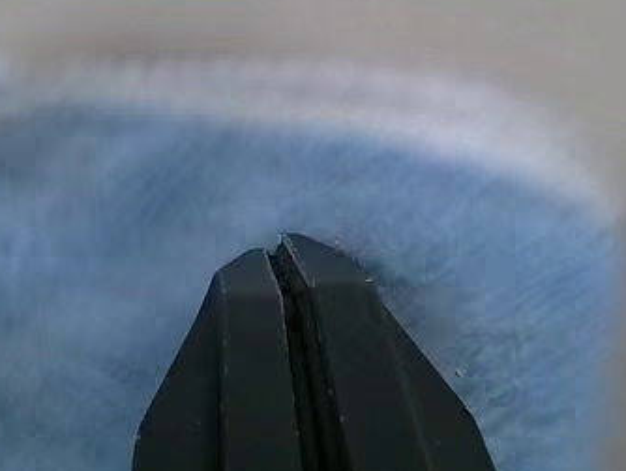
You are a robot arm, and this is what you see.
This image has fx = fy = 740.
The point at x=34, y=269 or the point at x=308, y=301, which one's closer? point at x=308, y=301
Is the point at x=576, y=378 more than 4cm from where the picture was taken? Yes
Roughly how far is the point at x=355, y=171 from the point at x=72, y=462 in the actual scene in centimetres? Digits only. 5.2
